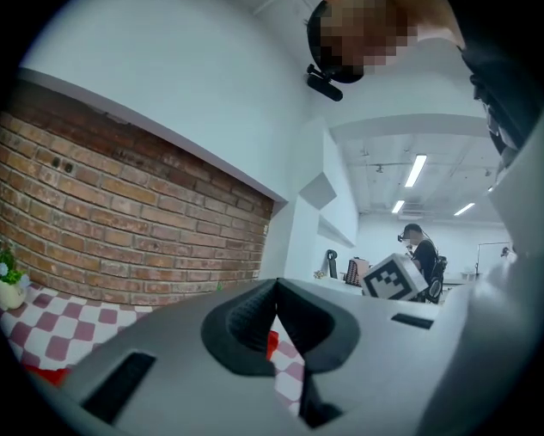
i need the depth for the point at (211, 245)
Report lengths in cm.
roughly 60.6 cm
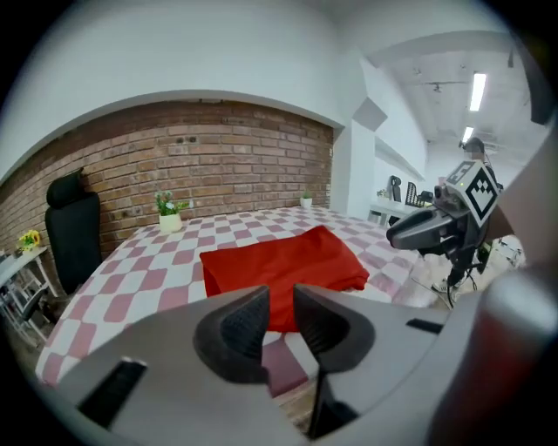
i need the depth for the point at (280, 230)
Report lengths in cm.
roughly 54.8 cm
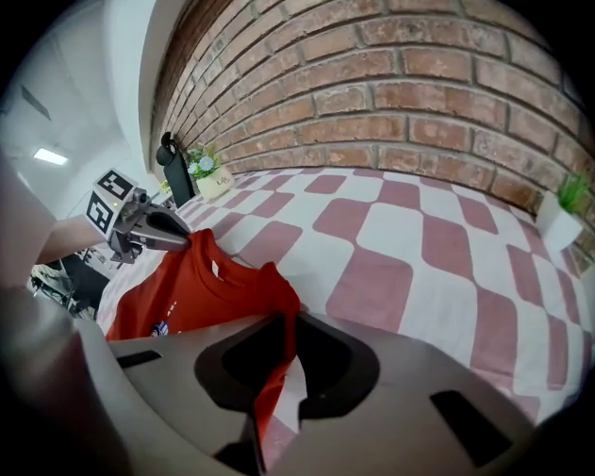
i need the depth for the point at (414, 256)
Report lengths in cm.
roughly 12.6 cm
